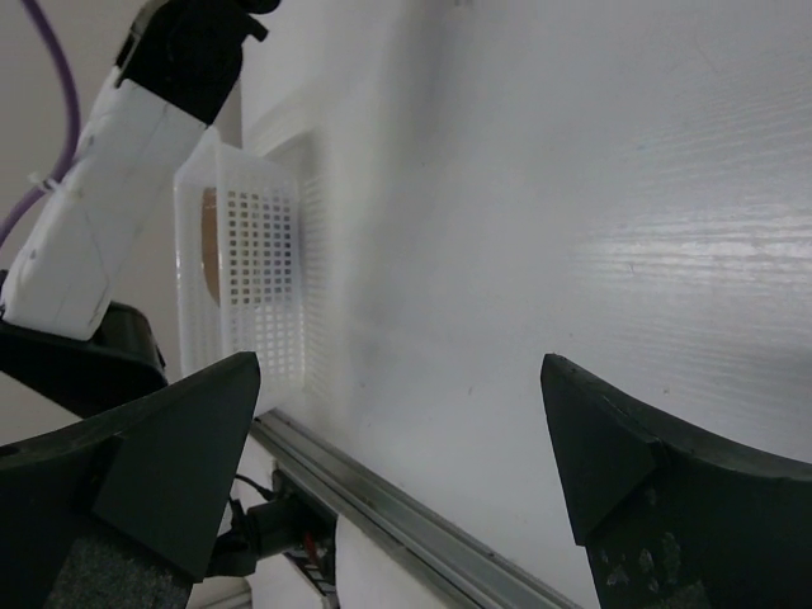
**Question:** gap between jaw tips and the metal rail near [463, 571]? (Unit: m) Format: JSON
**Answer:** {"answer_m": 0.294}

